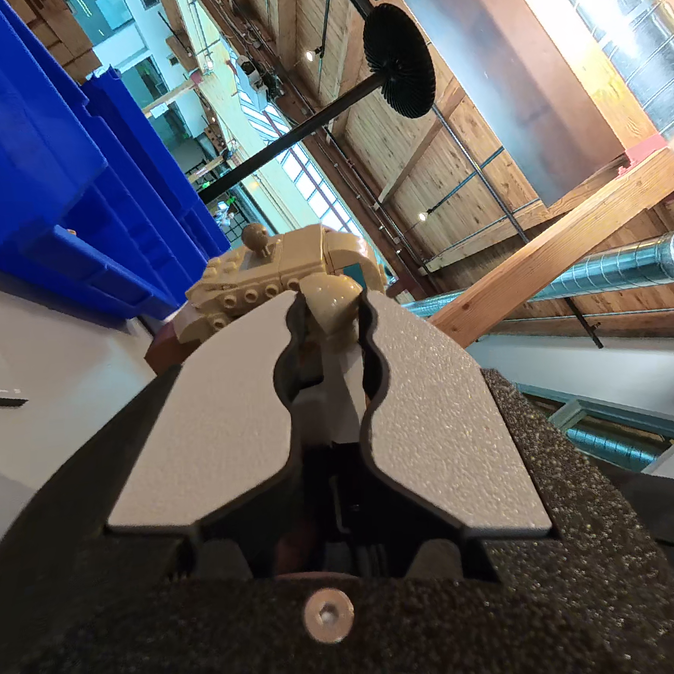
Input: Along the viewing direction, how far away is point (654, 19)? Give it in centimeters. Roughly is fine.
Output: About 152 centimeters.
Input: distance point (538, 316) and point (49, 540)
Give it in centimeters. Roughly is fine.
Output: About 523 centimeters.
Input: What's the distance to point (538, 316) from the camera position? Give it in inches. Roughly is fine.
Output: About 187 inches.
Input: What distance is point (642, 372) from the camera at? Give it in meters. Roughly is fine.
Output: About 2.93 meters.
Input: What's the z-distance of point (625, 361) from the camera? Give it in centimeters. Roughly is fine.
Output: About 317 centimeters.
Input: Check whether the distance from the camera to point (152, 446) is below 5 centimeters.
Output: No.
